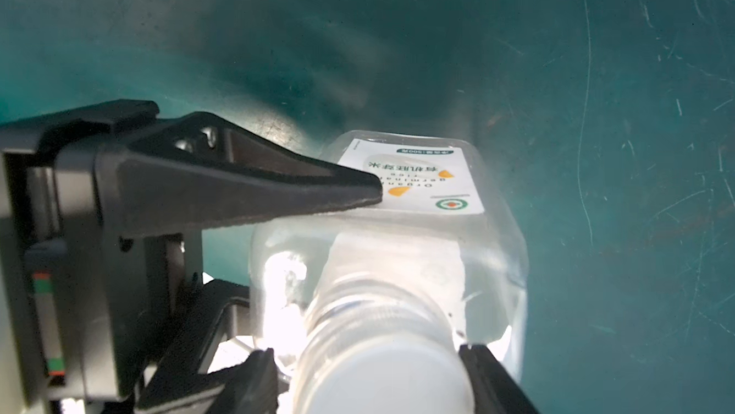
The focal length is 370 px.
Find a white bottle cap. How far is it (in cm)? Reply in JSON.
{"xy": [383, 398], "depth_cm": 7.7}
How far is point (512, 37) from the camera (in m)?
0.205
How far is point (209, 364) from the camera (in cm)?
12.8
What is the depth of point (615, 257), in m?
0.234
